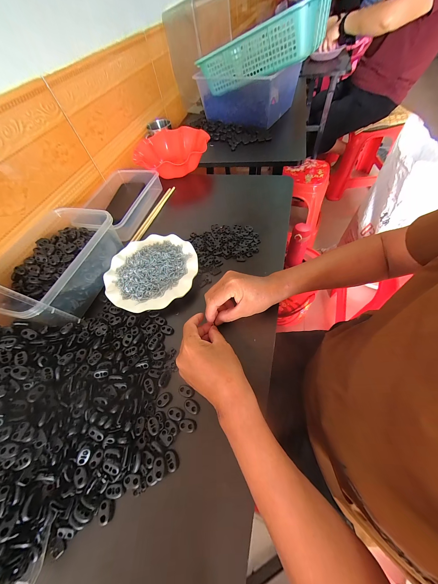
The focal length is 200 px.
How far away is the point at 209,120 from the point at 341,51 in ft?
2.920

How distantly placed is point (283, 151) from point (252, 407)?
1.413 meters

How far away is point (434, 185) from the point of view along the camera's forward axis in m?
0.654

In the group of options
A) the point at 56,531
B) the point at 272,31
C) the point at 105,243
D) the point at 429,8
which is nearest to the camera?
the point at 56,531

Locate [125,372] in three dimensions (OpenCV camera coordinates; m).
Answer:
(-0.137, 0.117, 0.293)

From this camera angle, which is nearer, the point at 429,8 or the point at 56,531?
the point at 56,531

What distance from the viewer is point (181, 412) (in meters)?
0.278

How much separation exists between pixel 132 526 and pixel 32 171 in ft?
1.985

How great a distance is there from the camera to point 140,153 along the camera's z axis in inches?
24.92

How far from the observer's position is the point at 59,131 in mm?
439

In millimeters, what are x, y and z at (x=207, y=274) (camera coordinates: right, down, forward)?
(-23, -35, 402)

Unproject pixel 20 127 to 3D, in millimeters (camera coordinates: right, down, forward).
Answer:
(-375, -311, 376)

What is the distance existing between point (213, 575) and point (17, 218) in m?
0.602

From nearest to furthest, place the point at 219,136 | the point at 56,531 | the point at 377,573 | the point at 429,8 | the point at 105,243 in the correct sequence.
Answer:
the point at 377,573 → the point at 56,531 → the point at 105,243 → the point at 219,136 → the point at 429,8

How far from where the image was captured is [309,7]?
0.457m

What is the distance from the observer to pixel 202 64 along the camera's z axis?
63.2cm

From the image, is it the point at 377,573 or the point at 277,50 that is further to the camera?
the point at 277,50

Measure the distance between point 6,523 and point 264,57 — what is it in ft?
3.304

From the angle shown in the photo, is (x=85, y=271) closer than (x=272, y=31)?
Yes

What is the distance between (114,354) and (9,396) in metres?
0.121

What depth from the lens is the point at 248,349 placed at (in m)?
0.320

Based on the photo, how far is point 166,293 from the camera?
1.244 feet

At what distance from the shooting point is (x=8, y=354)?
0.274 metres
